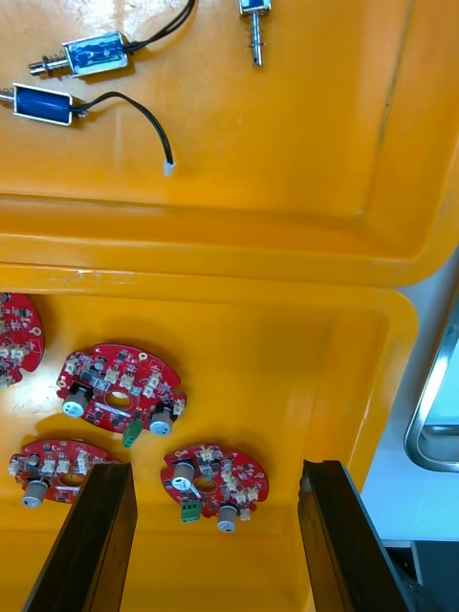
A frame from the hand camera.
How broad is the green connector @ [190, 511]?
0.7 inches.

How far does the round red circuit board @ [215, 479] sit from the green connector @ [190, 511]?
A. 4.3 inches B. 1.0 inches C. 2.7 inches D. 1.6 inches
D. 1.6 inches

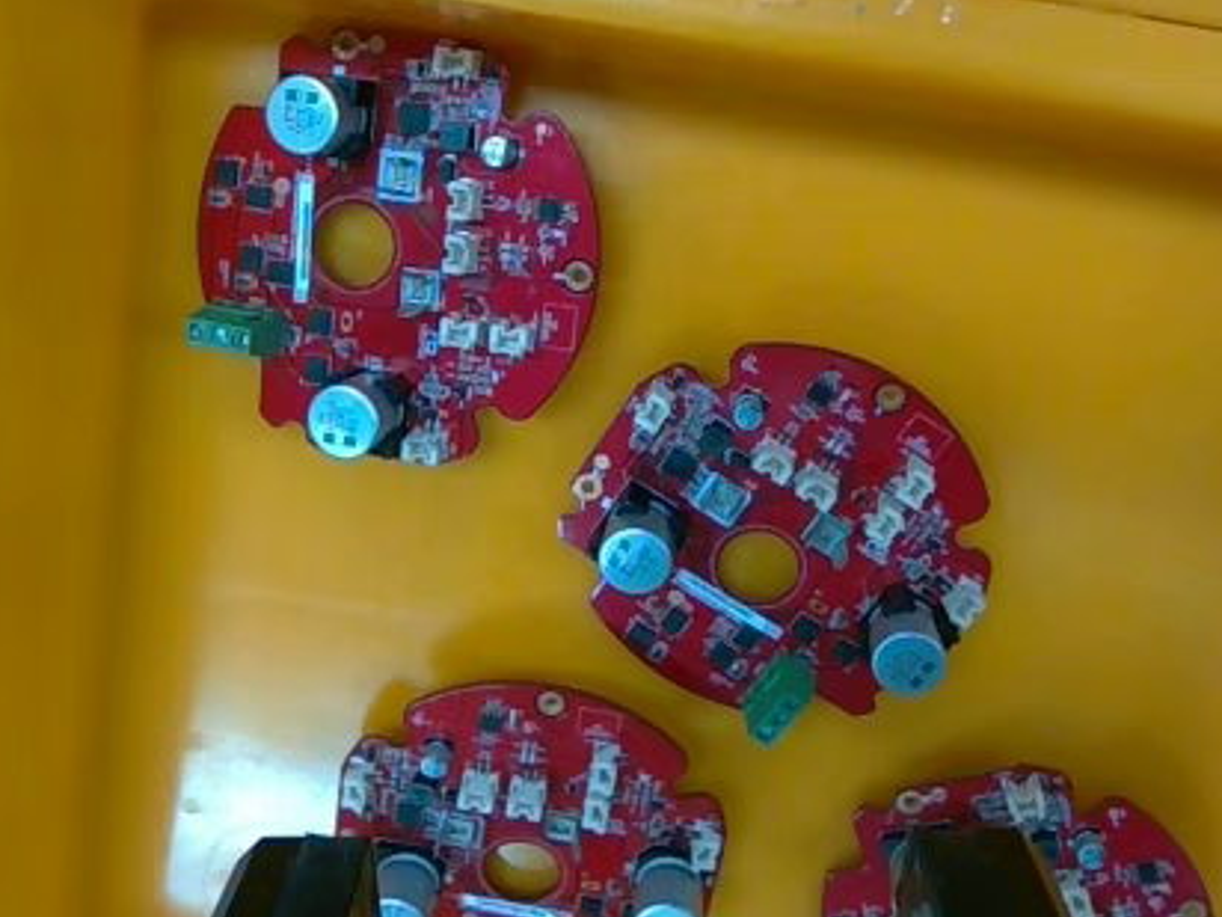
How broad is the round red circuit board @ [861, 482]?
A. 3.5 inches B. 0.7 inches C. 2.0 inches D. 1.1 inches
A. 3.5 inches

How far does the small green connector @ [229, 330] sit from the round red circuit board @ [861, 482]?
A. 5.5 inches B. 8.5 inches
A. 5.5 inches

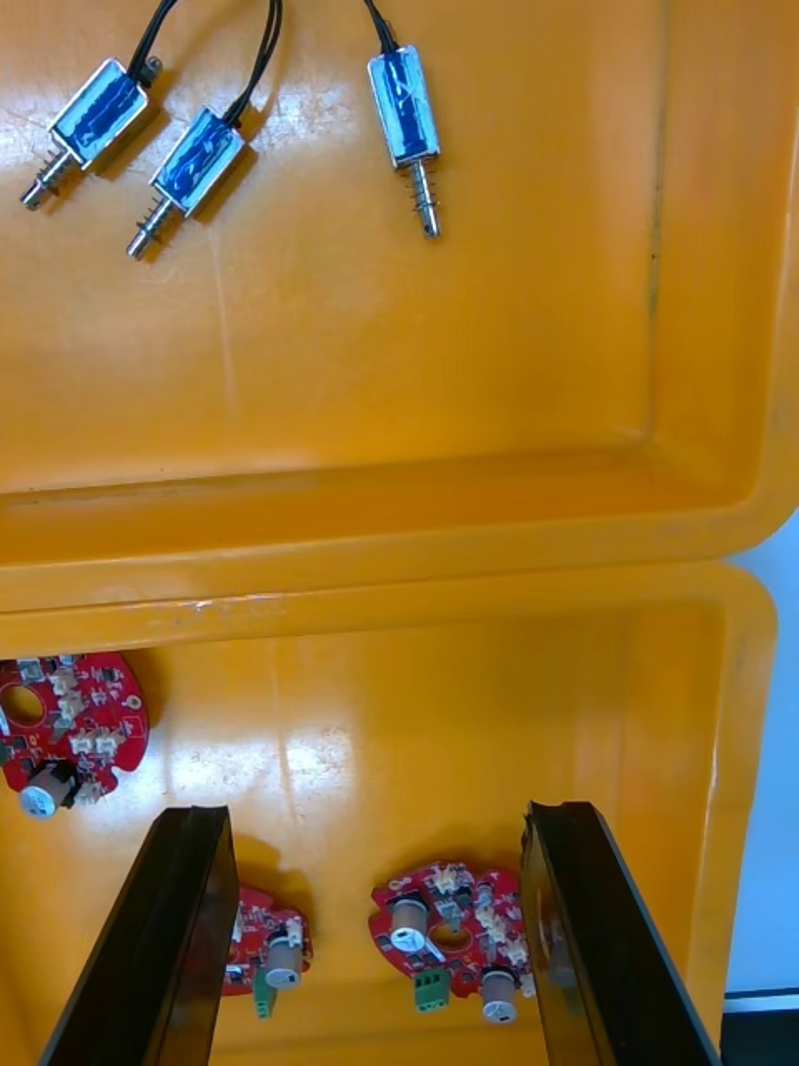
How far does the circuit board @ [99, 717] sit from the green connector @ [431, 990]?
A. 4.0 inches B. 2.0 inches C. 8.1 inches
C. 8.1 inches

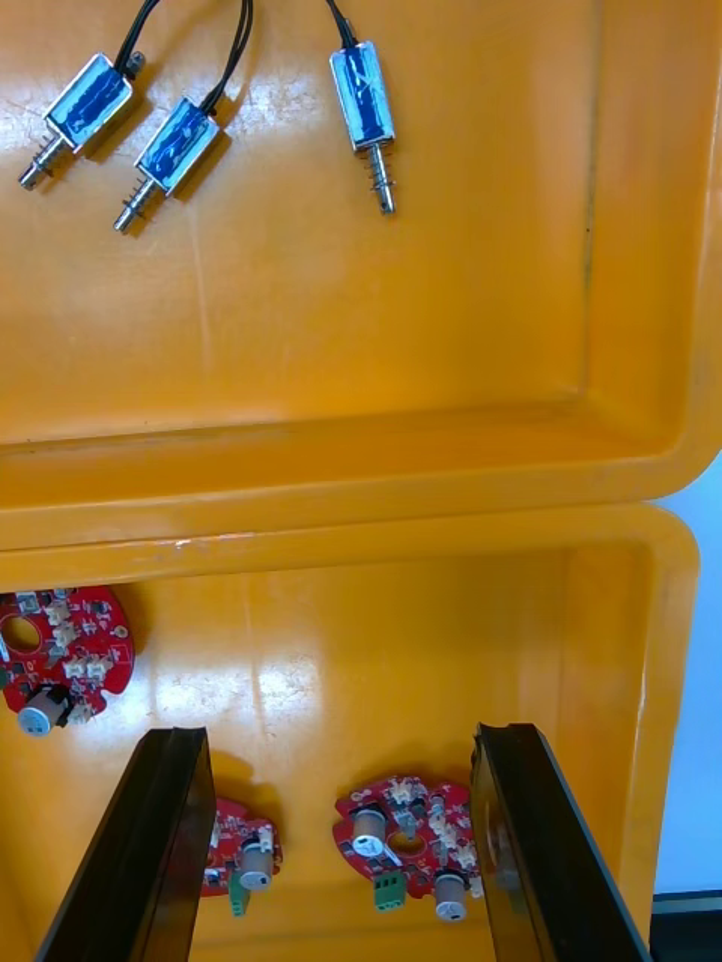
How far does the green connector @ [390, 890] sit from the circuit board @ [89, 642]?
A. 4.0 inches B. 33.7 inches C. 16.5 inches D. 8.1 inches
D. 8.1 inches

